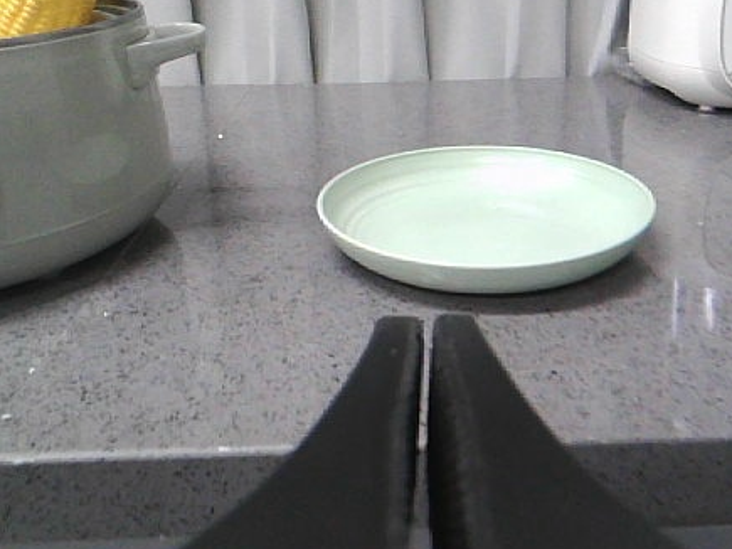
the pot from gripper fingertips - 35.1 cm
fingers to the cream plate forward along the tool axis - 36.5 cm
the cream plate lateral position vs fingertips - right 3.2 cm
